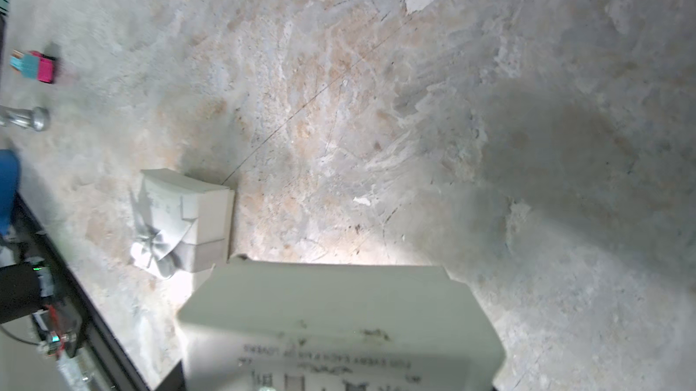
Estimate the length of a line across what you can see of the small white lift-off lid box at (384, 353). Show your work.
True span ≈ 7.0 cm
Edges: (182, 353), (505, 353)
Span in pixels = 505 − 182 = 323 px
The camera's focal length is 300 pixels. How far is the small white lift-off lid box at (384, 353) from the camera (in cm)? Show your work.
Distance from the camera = focal length × true span / span in pixels = 300 × 7.0 / 323 = 6.5 cm
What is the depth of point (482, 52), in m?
0.151
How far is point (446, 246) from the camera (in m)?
0.163
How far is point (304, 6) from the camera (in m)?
0.197
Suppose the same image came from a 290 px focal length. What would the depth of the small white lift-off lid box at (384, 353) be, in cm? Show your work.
Distance from the camera = focal length × true span / span in pixels = 290 × 7.0 / 323 = 6.3 cm
